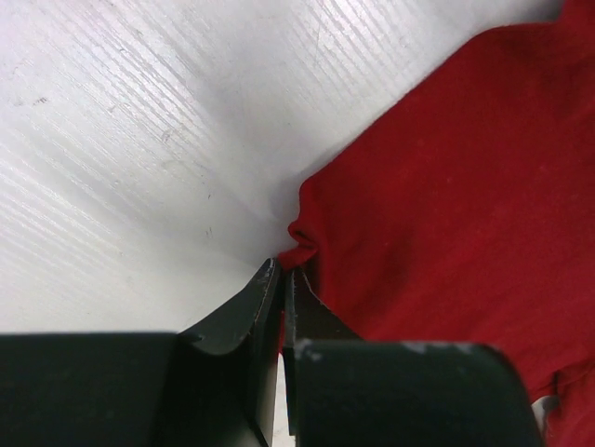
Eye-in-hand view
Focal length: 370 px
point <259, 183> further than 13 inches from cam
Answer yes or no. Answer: No.
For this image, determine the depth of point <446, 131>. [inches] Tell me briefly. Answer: The camera is 5.0 inches from point <446, 131>.
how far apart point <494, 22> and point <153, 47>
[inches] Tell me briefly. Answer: They're about 4.1 inches apart.
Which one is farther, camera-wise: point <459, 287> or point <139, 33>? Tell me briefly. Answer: The more distant is point <459, 287>.
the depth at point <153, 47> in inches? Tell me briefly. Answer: Roughly 4.2 inches.
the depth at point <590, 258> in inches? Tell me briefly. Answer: I'd say 6.4 inches.
